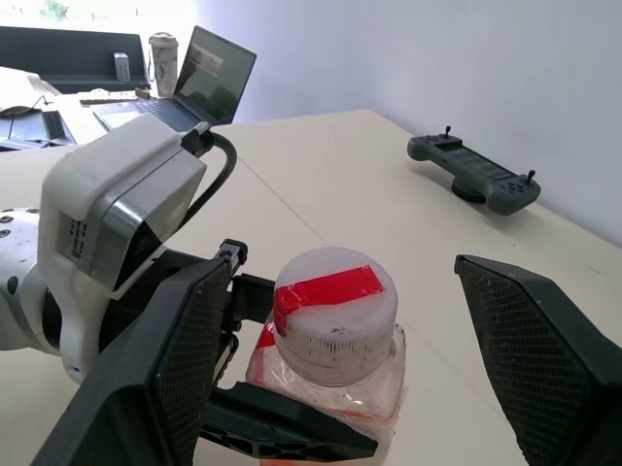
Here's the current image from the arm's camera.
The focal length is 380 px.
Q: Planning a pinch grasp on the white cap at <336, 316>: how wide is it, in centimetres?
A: around 3.5 cm
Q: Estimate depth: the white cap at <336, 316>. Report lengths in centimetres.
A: around 10.6 cm
